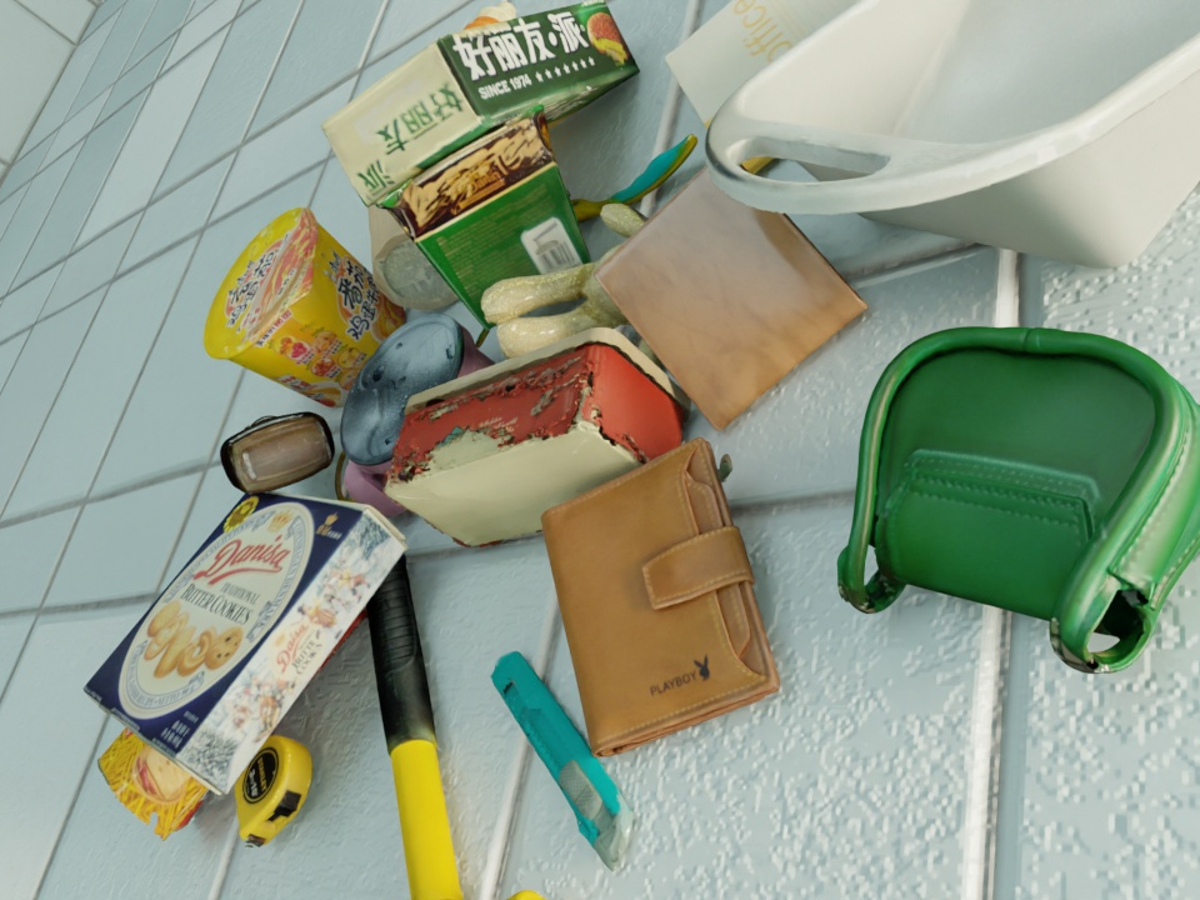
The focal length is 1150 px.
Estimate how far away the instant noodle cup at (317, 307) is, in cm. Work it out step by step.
Edge pixels: (314, 214), (207, 354)
Actual size ≈ 14.0 cm
Apparent size = sqrt((314 - 207)^2 + (354 - 214)^2) = 176 px
Depth = focal length * actual size / apparent size = 1150 * 14.0 / 176 = 91.5 cm
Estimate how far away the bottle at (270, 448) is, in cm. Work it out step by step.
Edge pixels: (224, 470), (331, 432)
Actual size ≈ 8.6 cm
Apparent size = sqrt((331 - 224)^2 + (470 - 432)^2) = 114 px
Depth = focal length * actual size / apparent size = 1150 * 8.6 / 114 = 86.8 cm
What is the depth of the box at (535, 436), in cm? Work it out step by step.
Edge pixels: (388, 496), (677, 390)
Actual size ≈ 17.4 cm
Apparent size = sqrt((677 - 388)^2 + (496 - 390)^2) = 308 px
Depth = focal length * actual size / apparent size = 1150 * 17.4 / 308 = 65.0 cm
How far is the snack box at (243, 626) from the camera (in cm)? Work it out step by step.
Edge pixels: (370, 506), (173, 763)
Actual size ≈ 20.7 cm
Apparent size = sqrt((370 - 173)^2 + (763 - 506)^2) = 324 px
Depth = focal length * actual size / apparent size = 1150 * 20.7 / 324 = 73.5 cm
